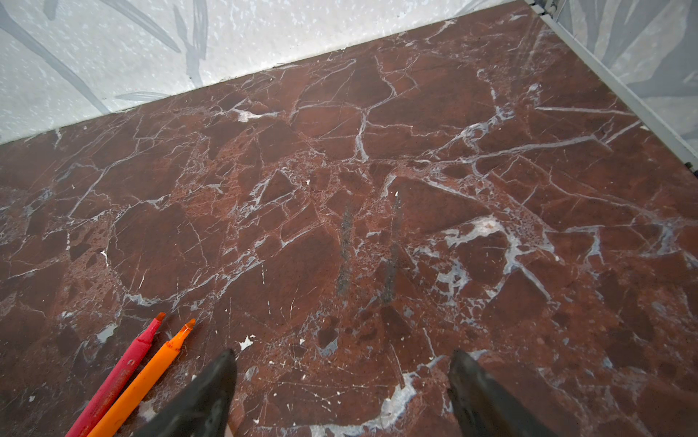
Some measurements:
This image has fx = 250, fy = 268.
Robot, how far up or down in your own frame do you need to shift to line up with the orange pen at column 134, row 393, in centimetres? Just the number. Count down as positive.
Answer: +12.9
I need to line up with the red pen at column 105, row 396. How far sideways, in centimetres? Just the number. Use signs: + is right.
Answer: -20.0
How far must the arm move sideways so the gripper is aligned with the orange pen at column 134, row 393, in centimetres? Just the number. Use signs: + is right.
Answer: -17.2
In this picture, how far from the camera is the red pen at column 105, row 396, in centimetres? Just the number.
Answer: 21.1
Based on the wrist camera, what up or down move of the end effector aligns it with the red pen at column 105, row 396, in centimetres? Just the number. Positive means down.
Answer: +13.4
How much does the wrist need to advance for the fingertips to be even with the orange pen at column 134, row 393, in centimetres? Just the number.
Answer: 6.4
